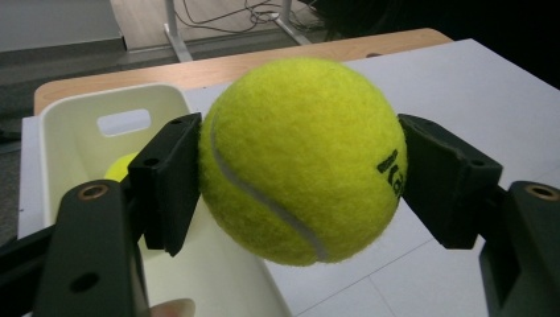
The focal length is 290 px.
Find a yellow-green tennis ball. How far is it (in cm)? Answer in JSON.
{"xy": [301, 157], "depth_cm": 6.0}
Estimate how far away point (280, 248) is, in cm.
7.0
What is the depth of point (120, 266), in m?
0.052
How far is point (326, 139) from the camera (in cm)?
6.0
